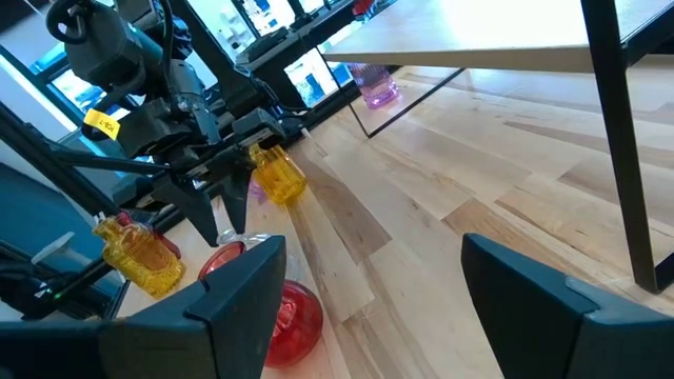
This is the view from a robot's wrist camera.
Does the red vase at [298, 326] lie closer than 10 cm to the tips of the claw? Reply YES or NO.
NO
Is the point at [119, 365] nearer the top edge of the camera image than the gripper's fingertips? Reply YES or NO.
NO
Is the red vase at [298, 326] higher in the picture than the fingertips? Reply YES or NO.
NO
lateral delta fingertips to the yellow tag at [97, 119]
22.7 cm left
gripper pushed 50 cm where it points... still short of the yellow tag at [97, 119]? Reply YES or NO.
NO
